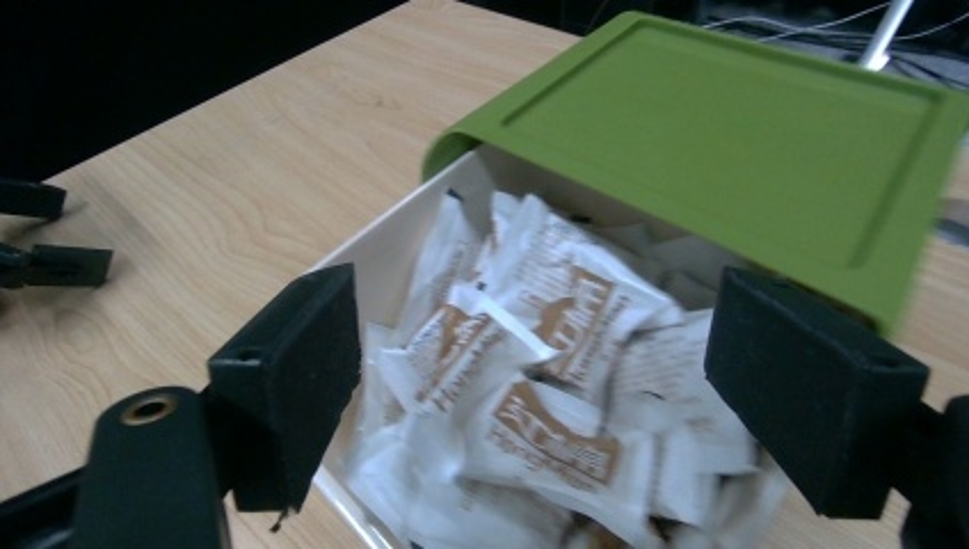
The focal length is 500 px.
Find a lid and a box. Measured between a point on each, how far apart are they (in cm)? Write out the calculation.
Lid: at (734, 138), depth: about 16.9 cm
Box: at (378, 243), depth: about 17.1 cm
Difference across the image: about 12.7 cm
Depth difference = 17.1 - 16.9 = 0.2 cm
Straight-line distance = sqrt(difference across the image^2 + depth difference^2) = sqrt(12.7^2 + 0.2^2) = 12.7 cm
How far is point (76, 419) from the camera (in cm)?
25.5
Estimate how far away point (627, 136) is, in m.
0.174
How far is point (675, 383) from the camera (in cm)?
16.2
